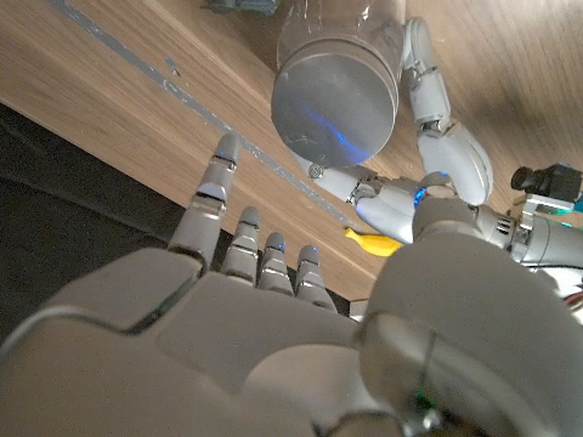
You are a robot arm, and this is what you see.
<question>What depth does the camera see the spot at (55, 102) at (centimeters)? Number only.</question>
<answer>40.8</answer>
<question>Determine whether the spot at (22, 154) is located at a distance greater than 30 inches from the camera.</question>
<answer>No.</answer>
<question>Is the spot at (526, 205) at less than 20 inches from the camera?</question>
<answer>Yes.</answer>
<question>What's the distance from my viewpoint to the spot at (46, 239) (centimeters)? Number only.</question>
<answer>43.5</answer>
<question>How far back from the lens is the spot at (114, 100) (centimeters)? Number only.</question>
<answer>38.1</answer>
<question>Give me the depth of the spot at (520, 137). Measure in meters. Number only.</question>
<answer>0.292</answer>
